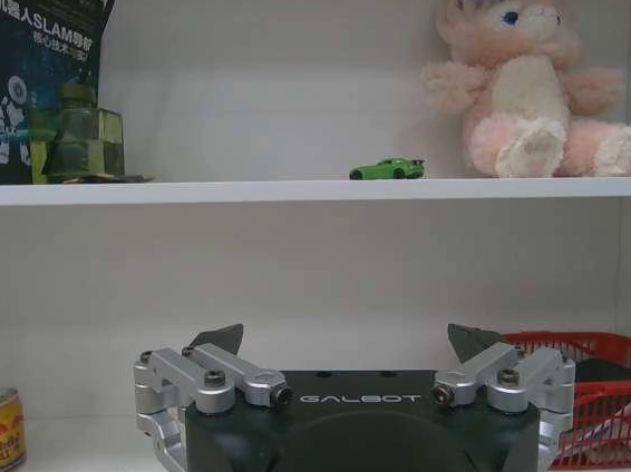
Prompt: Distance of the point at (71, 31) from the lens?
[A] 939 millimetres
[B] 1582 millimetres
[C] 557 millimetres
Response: C

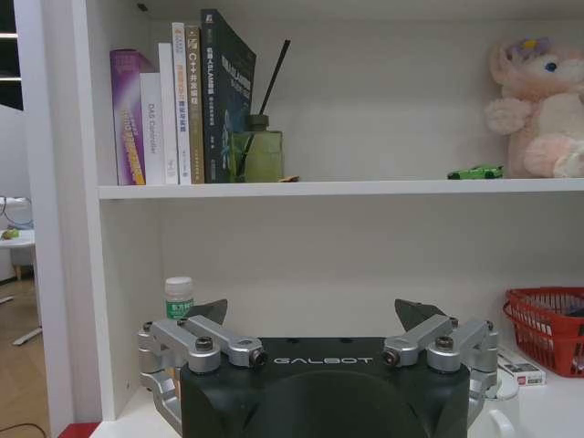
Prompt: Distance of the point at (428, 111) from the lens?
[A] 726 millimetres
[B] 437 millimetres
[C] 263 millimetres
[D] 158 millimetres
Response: A

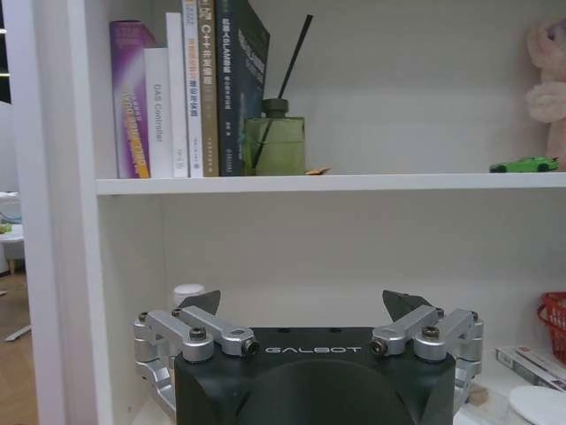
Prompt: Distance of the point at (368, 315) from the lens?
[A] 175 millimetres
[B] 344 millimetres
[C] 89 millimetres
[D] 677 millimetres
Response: D

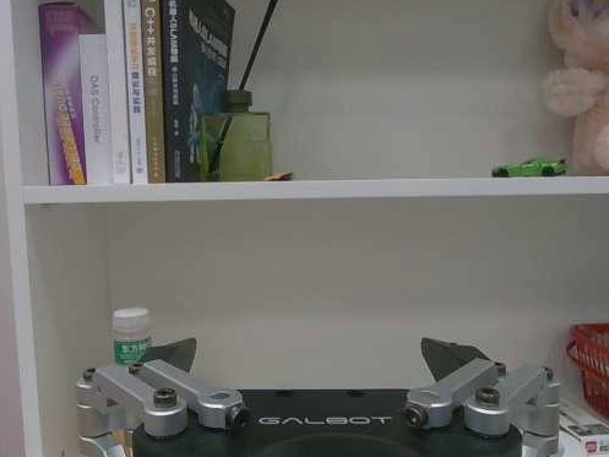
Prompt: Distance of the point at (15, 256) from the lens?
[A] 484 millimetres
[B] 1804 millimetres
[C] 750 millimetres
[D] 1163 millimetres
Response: A

